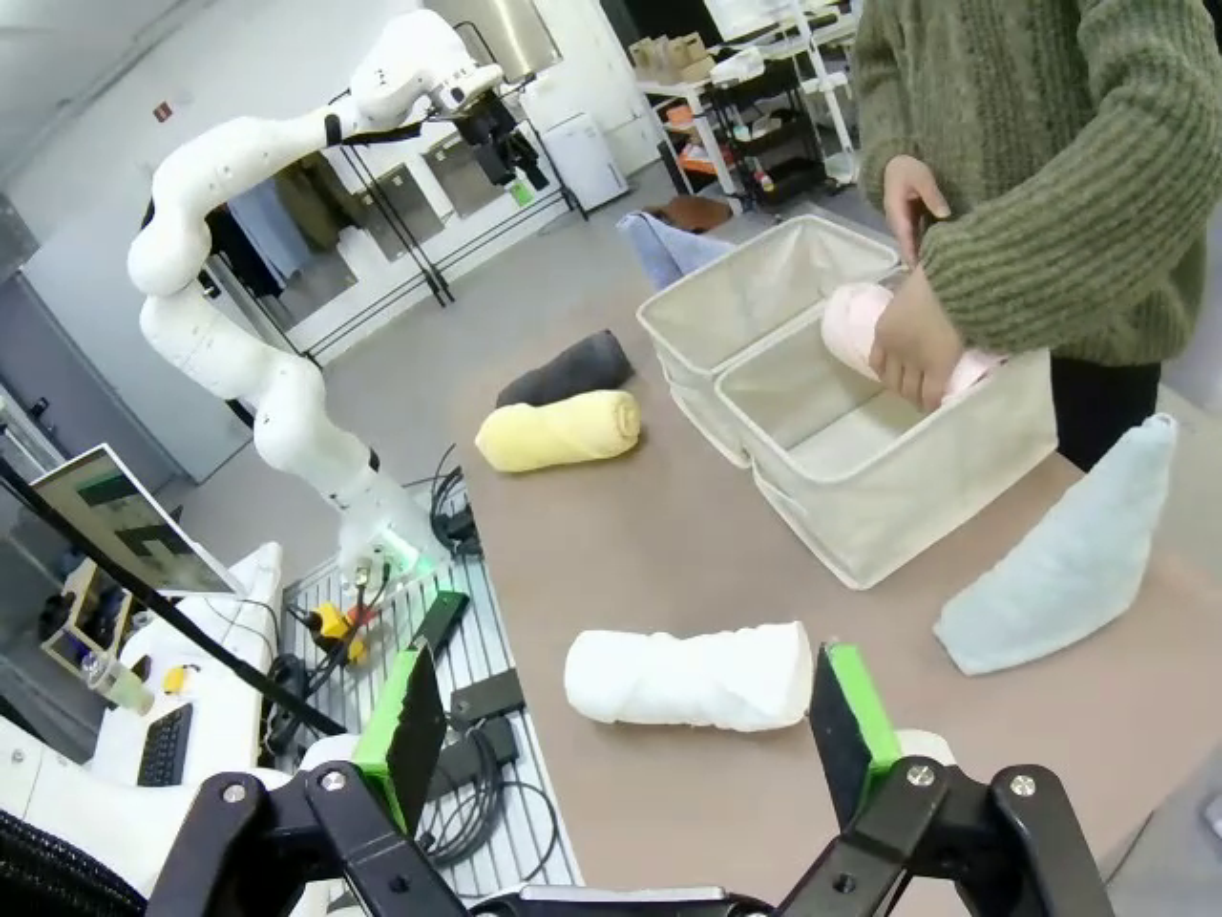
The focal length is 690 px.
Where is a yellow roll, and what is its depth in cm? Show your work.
Position in the image: (596, 425)
Edge pixels: (554, 404), (563, 462)
Apparent size = √((563 − 554)² + (462 − 404)²) = 59 px
Actual size ≈ 7.8 cm
Distance = focal length × actual size / apparent size = 690 × 7.8 / 59 = 91.2 cm
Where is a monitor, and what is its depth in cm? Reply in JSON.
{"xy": [90, 491], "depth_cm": 94.7}
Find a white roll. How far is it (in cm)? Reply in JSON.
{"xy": [732, 679], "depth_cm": 52.1}
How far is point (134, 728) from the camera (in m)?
1.08
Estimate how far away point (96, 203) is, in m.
3.12
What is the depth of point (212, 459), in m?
4.24
